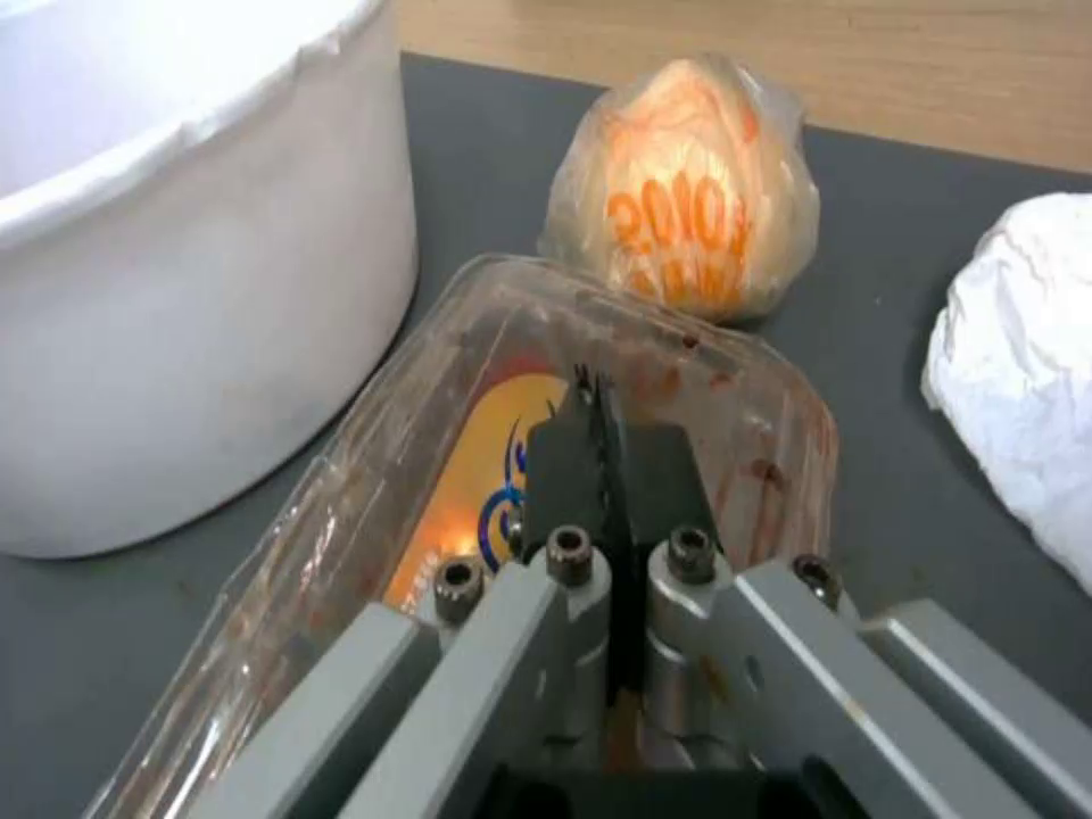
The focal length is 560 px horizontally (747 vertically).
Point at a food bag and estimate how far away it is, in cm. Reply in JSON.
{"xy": [684, 197], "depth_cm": 16.3}
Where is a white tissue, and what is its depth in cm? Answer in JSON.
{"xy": [1007, 373], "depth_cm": 15.5}
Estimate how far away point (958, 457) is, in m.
0.154
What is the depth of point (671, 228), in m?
0.166
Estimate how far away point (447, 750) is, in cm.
6.0
